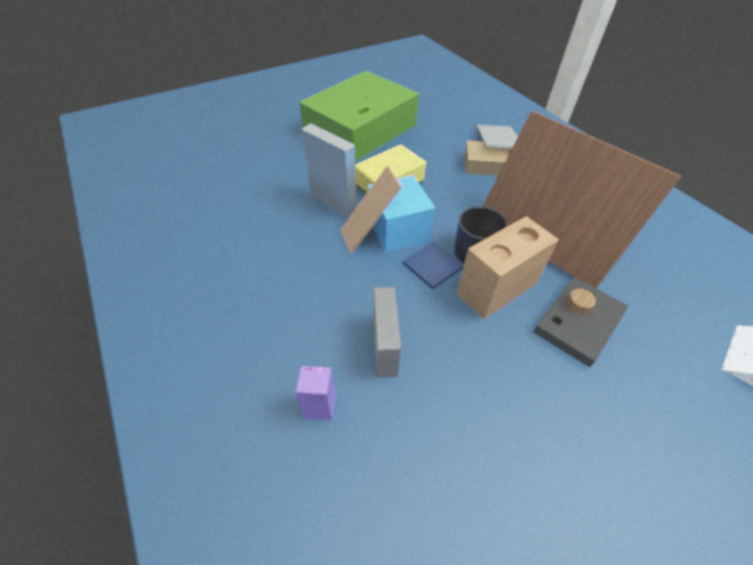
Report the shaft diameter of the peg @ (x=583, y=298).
2.5 cm
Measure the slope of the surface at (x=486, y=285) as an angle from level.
90 deg
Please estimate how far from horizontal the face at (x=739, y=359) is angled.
39 deg
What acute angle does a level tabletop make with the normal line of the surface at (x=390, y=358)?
0 deg
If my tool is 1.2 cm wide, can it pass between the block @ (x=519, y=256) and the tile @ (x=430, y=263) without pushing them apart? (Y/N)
Y
